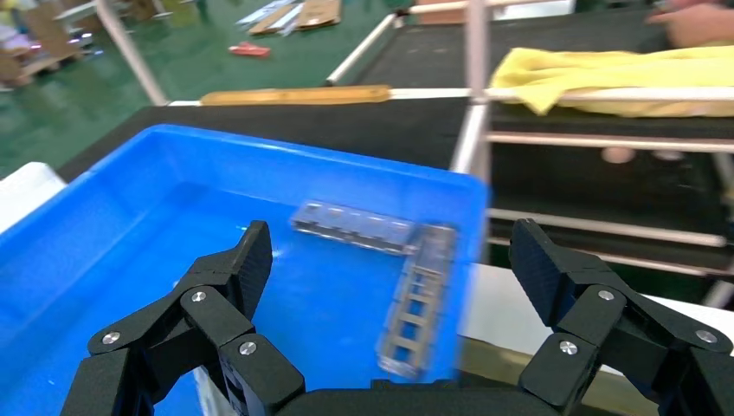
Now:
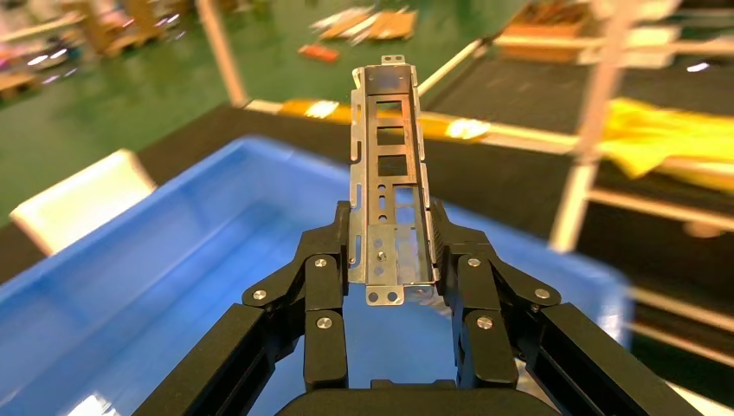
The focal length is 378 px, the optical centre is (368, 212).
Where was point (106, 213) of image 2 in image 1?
hidden
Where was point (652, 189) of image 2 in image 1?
[560, 123]
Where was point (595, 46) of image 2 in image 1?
[502, 2]
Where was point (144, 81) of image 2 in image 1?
[68, 105]
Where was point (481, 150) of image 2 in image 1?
[388, 106]
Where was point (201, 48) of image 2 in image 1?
[124, 62]
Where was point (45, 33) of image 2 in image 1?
out of view
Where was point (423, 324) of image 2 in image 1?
[340, 255]
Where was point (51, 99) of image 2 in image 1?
out of view
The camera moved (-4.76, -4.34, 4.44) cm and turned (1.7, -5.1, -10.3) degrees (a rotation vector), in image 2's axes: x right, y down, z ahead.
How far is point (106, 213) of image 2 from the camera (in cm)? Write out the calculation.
Match in image 1: hidden, so can't triangulate
Depth by eye ≈ 42.6 cm
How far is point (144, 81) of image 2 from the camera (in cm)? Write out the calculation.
Match in image 1: (68, 105)
Lens distortion: small
Without the rotation = (68, 105) rotated by (-1.7, 5.1, 10.3) degrees = (142, 78)
Disparity in y = 78 - 81 = -3 px, too small to triangulate
Depth by eye ≈ 347.2 cm
